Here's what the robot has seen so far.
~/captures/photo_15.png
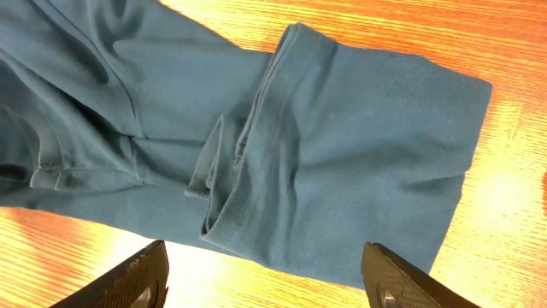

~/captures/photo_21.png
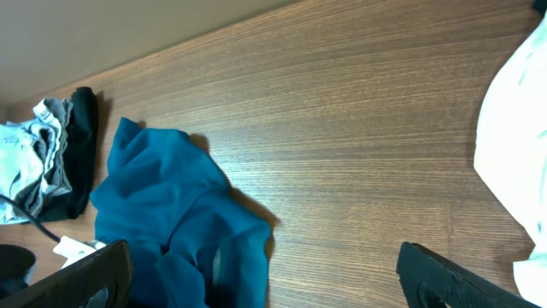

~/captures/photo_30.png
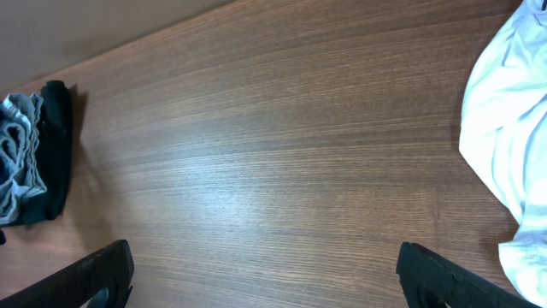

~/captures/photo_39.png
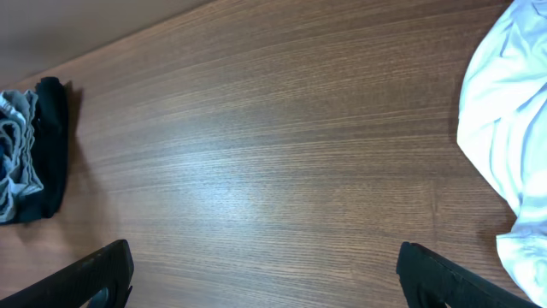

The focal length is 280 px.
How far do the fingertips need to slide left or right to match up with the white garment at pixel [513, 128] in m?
right 0.21
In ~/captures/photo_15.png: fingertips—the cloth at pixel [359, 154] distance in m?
0.15
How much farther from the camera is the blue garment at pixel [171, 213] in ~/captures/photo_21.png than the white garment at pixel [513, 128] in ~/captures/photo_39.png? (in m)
0.16
